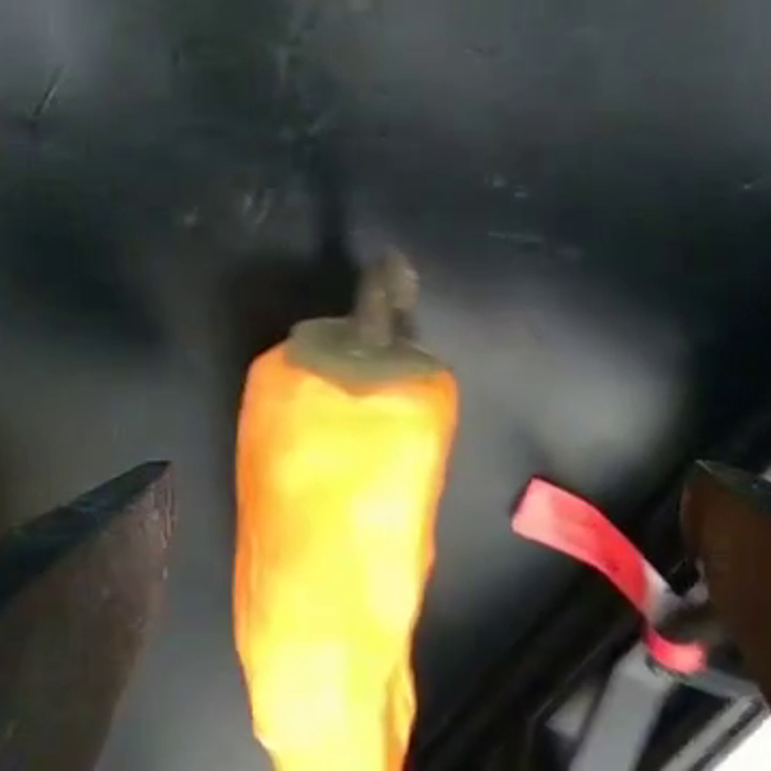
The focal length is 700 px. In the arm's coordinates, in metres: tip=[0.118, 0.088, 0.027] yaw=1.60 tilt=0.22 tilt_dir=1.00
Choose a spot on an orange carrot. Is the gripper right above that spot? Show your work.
Orange carrot: at (339, 545)
Spot straight below the gripper: (437, 470)
Gap right in the picture ≈ -0.017 m
Gap up in the picture ≈ -0.011 m
Picture right, in the arm's axes = (cos(yaw), sin(yaw)) = (cos(1.60), sin(1.60)) = (-0.029, 1.000)
Picture up, in the arm's axes = (-sin(yaw), cos(yaw)) = (-1.000, -0.029)
Move = gap right × picture right + gap up × picture up = -0.017 × (-0.029, 1.000) + (-0.011) × (-1.000, -0.029) = (0.011, -0.017) m
New position = tip + move = (0.118, 0.088) + (0.011, -0.017) = (0.129, 0.071) m
Length of the move = √(0.011² + (-0.017)²) = 0.02025 m
Lined up (within 0.02 m)? 0.02025 ≥ 0.02, so no
